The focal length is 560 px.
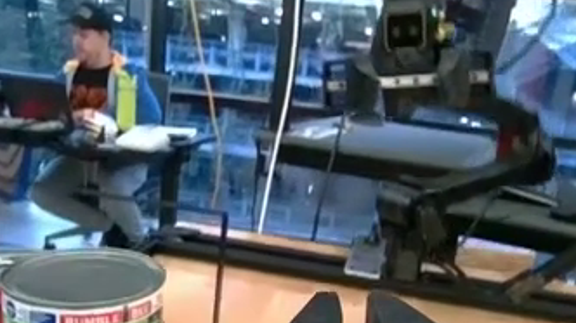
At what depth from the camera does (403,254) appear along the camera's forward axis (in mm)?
763

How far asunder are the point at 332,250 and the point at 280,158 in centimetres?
34.1

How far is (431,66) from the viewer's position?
0.613 m

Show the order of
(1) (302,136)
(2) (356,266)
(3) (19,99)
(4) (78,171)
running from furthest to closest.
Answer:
(4) (78,171) → (3) (19,99) → (1) (302,136) → (2) (356,266)

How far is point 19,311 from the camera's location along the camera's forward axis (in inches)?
10.61

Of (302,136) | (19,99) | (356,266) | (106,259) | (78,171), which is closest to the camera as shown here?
(106,259)

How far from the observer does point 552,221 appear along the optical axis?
3.327ft

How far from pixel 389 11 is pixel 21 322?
1.603 feet

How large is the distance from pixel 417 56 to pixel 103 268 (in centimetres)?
42.8

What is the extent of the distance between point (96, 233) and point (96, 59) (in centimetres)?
89.1

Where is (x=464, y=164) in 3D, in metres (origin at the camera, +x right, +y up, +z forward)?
(0.336, -0.007, 1.076)

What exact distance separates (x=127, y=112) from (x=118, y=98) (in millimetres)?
71

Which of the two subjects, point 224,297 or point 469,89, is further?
point 224,297

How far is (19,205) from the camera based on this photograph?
3.564 m

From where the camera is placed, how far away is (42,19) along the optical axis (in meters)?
3.503

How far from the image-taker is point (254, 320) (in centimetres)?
64.3

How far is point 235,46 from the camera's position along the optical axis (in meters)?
3.411

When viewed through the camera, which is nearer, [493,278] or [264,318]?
[264,318]

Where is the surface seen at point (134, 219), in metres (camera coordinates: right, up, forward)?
(-0.774, -0.296, 2.823)

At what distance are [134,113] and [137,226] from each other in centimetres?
57.3

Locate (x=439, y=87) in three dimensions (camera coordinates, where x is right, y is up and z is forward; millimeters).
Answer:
(156, 75, 588)

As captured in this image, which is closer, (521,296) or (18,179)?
(521,296)

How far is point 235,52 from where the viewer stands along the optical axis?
341.7 centimetres
